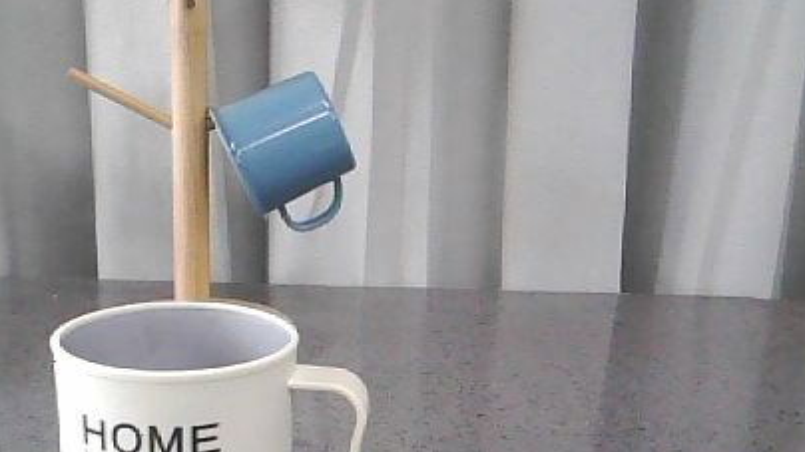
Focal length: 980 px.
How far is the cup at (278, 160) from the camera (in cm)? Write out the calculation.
Physical size ≈ 6.9 cm
Opposite edges: (241, 180), (342, 129)
Size in pixels = √((342 − 241)² + (180 − 129)²) = 113 px
Depth = focal length × physical size / size in pixels = 980 × 6.9 / 113 = 59.8 cm
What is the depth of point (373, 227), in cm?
78.0
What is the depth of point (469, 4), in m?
0.739
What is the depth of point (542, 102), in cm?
75.3
